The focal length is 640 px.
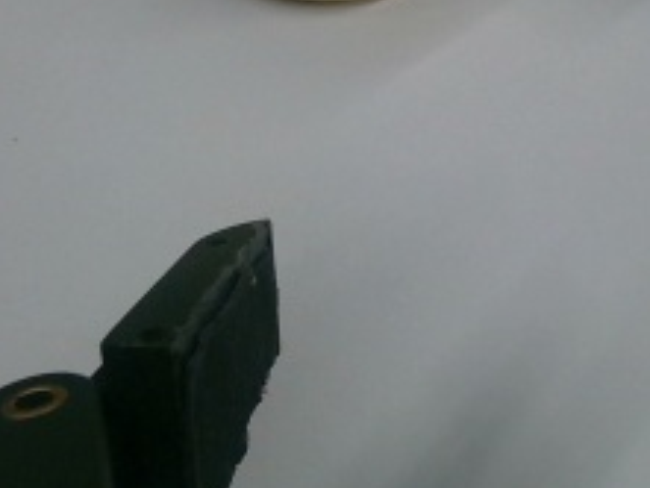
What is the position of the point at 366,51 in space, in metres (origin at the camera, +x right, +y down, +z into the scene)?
(0.017, -0.079, 0.260)

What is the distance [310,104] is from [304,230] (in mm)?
58

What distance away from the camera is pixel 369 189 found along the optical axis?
0.219m

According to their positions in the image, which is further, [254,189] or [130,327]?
[254,189]

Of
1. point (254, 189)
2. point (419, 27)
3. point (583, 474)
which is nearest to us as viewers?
point (583, 474)

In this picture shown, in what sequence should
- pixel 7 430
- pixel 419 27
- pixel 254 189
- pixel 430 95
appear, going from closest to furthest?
1. pixel 7 430
2. pixel 254 189
3. pixel 430 95
4. pixel 419 27

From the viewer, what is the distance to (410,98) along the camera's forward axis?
244mm

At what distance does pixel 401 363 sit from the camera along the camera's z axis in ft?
0.601

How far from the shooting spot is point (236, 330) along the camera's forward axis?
85mm

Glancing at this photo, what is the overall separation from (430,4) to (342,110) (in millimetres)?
78

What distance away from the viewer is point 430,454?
168mm

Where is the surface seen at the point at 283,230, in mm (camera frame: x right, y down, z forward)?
(-12, -4, 210)

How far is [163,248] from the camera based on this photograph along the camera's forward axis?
0.684 feet

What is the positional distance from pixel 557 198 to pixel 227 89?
0.129 meters

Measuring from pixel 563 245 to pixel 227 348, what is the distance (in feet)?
0.499

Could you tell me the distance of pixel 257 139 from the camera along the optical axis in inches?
9.17

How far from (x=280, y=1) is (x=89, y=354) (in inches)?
6.59

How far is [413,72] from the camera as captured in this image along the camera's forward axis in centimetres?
25.2

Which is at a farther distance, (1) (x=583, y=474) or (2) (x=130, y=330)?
(1) (x=583, y=474)

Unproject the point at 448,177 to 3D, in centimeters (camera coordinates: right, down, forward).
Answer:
(4.4, -2.3, 22.1)

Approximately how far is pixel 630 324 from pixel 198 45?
7.61 inches

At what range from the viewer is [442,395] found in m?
0.177

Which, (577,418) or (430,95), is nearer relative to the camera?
(577,418)
